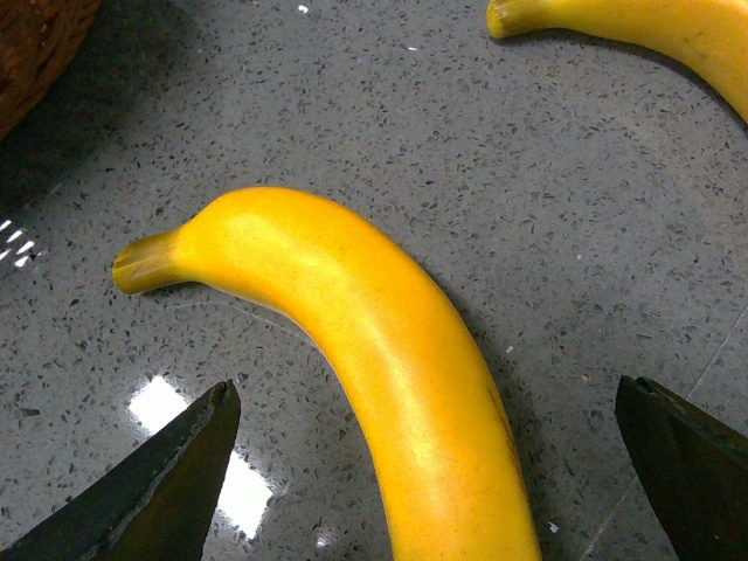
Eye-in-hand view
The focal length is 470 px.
If the wicker basket at (x=42, y=32) were shoved to the right across the picture, would it head toward the middle or the edge?

The middle.

For someone standing in front of the camera and facing it, is the wicker basket at (x=42, y=32) to their left or right?

Right.

